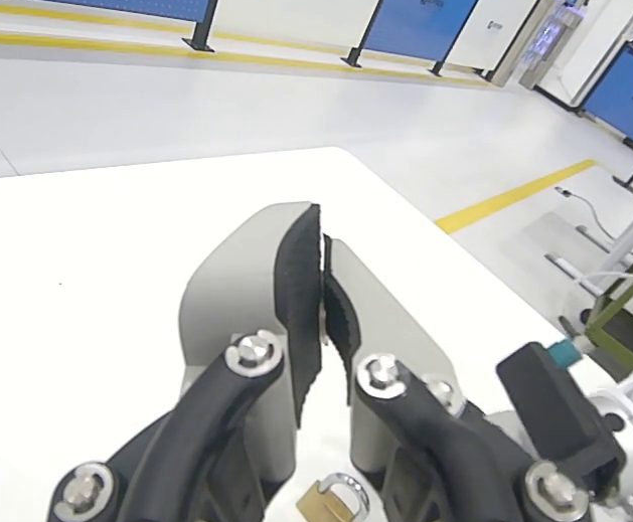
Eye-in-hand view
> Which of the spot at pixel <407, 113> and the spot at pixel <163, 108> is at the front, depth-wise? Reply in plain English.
The closer one is the spot at pixel <163, 108>.
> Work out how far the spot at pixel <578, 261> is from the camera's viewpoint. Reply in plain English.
Maybe 2.62 m.
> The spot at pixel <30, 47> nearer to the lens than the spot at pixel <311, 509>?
No
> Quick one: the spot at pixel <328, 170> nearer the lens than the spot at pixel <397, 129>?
Yes
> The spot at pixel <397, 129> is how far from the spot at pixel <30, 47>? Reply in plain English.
Roughly 1.93 m.
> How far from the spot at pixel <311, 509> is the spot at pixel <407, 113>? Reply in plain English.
Somewhere around 3.16 m.
